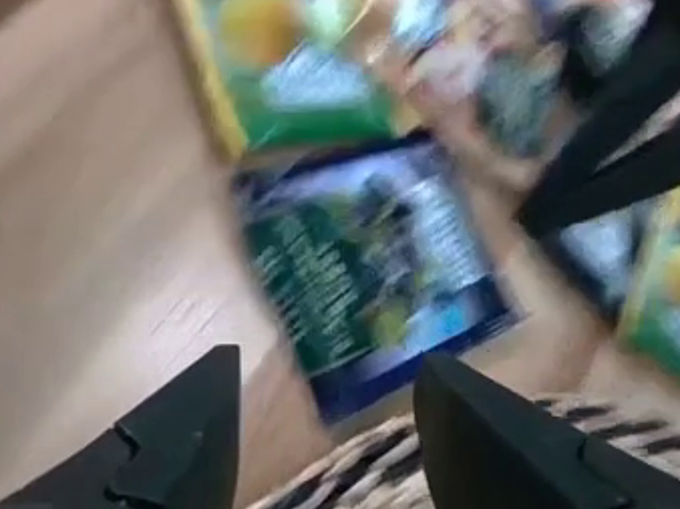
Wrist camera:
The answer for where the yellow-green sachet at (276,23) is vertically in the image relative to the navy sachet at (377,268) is up.
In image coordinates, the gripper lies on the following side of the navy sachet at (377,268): left.
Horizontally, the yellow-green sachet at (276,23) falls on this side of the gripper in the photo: left
